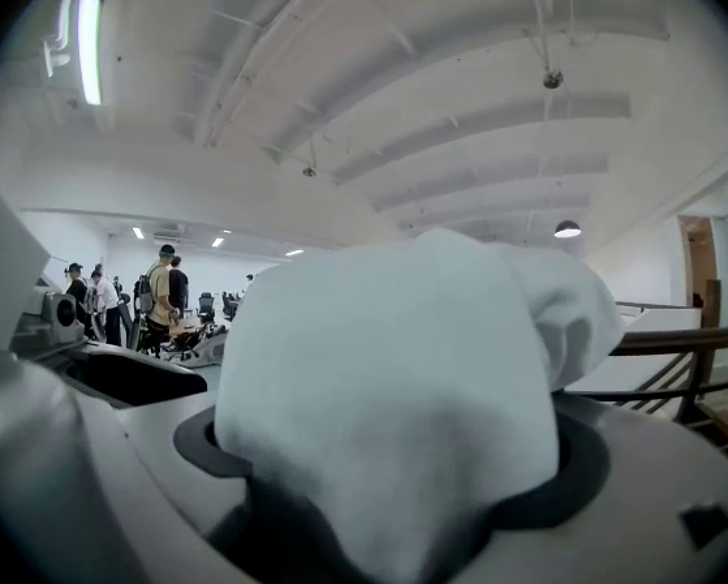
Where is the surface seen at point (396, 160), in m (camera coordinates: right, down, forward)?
(0.618, -2.599, 3.455)

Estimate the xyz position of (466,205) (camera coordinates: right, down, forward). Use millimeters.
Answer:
(2693, -2304, 4570)

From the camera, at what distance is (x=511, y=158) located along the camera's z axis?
2774 mm

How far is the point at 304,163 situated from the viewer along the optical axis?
337.4 centimetres

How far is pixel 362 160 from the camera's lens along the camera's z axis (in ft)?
12.098

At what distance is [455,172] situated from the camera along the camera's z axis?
3.625 m

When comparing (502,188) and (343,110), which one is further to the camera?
(502,188)

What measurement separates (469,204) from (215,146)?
5.660 m

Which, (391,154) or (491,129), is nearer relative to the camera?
(491,129)

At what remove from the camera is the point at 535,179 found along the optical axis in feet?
9.845

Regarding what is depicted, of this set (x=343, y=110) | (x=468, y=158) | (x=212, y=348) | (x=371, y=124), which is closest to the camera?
(x=212, y=348)

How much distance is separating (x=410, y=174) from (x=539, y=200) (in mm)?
3283

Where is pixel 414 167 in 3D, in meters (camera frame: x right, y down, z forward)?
(1.053, -2.655, 3.706)

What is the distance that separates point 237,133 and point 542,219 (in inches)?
280.14

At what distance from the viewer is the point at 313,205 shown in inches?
174.68

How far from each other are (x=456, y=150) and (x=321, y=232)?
352.8 centimetres

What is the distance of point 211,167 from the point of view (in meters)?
2.878

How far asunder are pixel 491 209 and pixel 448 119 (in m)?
2.921

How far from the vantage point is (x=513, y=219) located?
14.540 ft

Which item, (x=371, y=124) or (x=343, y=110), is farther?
(x=371, y=124)

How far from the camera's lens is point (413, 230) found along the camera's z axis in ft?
20.399

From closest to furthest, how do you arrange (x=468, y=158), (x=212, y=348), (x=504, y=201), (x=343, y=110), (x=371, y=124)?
1. (x=212, y=348)
2. (x=343, y=110)
3. (x=371, y=124)
4. (x=468, y=158)
5. (x=504, y=201)

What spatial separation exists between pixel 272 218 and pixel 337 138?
7.027 feet
